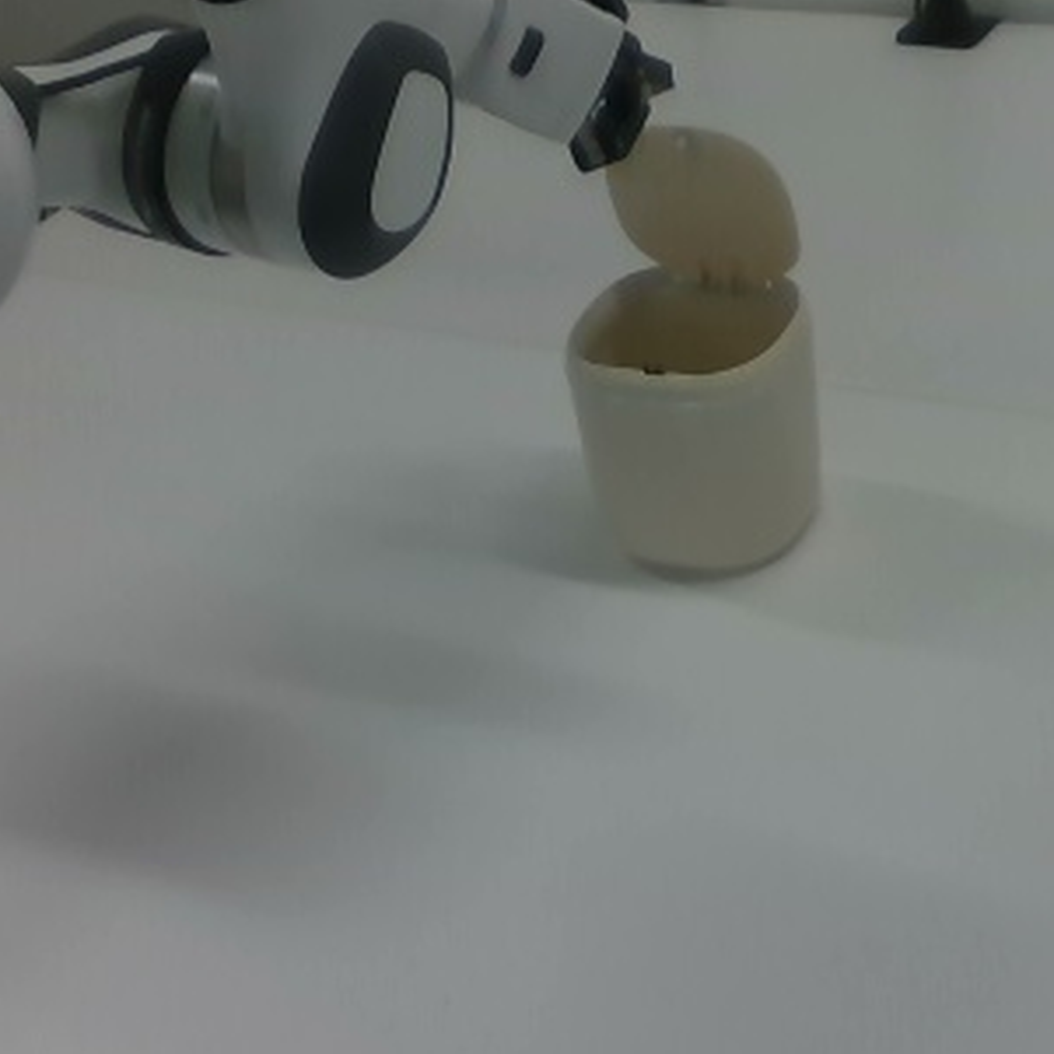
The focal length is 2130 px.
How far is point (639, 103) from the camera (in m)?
1.129
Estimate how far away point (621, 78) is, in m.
1.116
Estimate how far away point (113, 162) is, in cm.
94.1
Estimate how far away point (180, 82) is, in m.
0.929
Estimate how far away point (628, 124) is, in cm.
111.1
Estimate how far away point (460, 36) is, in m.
0.958
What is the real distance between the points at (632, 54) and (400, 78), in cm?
26.3
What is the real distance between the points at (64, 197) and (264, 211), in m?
0.095
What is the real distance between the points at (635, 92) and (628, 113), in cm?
3.0
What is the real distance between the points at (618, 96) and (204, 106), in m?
0.283
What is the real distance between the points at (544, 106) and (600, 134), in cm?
12.7
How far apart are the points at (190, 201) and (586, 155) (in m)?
0.245
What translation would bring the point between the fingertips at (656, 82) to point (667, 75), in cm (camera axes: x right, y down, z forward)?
0.6, -0.1, -1.3
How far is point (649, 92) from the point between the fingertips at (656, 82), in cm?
2.9
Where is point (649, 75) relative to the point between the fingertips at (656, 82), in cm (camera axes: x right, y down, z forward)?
-0.4, 0.2, -3.3
